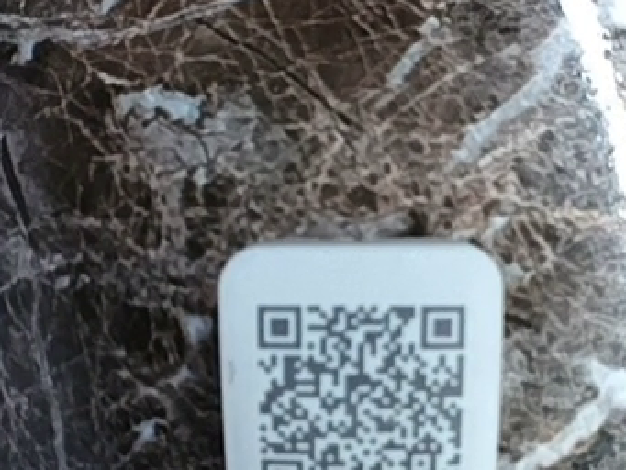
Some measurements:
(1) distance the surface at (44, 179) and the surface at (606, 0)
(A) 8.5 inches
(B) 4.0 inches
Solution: B
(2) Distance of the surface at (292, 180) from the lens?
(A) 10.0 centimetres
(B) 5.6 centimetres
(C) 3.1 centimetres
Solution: A
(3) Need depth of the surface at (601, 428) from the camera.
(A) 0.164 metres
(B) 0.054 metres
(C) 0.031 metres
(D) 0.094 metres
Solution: D
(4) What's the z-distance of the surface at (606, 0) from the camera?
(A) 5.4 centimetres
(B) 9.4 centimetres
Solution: B
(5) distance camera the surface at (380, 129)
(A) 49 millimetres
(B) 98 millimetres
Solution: B
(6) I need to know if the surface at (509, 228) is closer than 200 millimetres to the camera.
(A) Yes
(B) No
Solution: A
